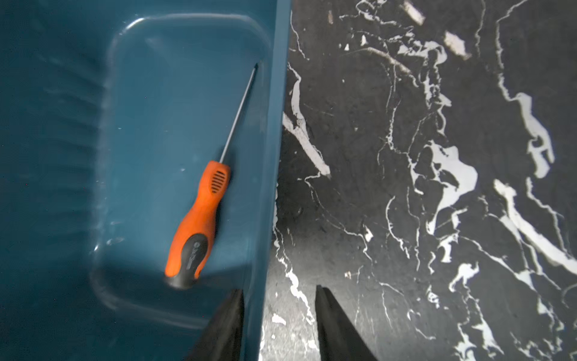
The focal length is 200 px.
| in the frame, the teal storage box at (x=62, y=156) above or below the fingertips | above |
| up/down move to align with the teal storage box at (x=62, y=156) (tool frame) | up: 0.038 metres |
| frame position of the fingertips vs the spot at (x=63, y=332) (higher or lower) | higher |
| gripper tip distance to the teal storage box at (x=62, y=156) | 0.183 metres |
